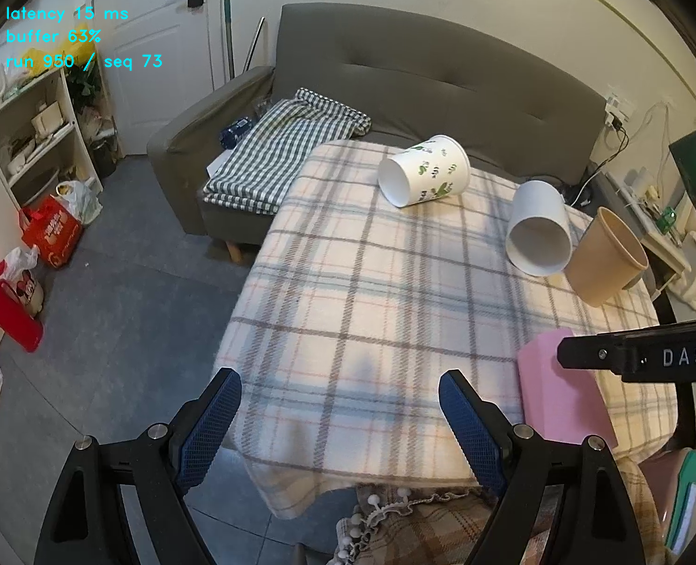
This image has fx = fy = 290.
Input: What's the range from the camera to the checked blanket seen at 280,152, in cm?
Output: 64 centimeters
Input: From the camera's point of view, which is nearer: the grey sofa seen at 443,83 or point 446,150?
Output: point 446,150
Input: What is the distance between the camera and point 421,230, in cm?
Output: 27 centimeters
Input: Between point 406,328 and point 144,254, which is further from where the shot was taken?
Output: point 144,254
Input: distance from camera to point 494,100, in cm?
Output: 69 centimeters
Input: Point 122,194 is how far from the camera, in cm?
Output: 106 centimeters
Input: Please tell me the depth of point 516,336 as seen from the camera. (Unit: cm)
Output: 21 centimeters
